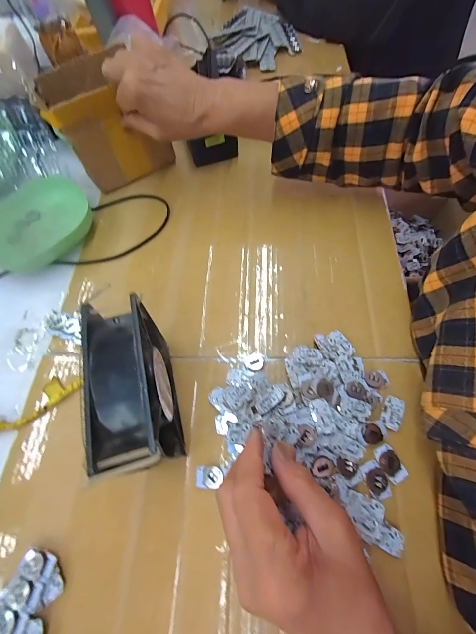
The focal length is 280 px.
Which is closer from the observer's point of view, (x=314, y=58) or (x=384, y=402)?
(x=384, y=402)

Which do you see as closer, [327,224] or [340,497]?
[340,497]

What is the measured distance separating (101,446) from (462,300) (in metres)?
0.295

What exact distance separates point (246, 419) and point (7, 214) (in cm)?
43.8

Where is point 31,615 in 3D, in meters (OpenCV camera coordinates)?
(-0.162, 0.234, 0.219)

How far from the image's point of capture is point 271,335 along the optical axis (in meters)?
0.307

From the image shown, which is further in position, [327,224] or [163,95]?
[327,224]

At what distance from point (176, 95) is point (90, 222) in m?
0.199

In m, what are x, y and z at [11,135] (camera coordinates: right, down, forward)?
(-0.326, -0.260, 0.404)

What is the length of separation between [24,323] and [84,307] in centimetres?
19.9

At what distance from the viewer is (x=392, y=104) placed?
0.275m

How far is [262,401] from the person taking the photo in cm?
27.0

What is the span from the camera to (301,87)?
0.292m

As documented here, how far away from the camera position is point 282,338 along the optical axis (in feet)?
1.002

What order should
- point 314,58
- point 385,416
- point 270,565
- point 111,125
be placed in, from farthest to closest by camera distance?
point 314,58 > point 111,125 > point 385,416 > point 270,565

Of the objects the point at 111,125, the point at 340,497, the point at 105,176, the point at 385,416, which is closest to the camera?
the point at 340,497

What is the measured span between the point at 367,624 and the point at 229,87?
17.71 inches

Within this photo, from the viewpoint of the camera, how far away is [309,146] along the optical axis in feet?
1.008

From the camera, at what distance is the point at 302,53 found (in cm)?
56.5

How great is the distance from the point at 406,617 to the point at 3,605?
315 millimetres

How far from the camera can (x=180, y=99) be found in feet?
0.961

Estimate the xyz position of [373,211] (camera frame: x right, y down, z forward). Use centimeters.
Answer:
(18.9, -14.6, 38.4)

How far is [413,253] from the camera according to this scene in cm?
58.8
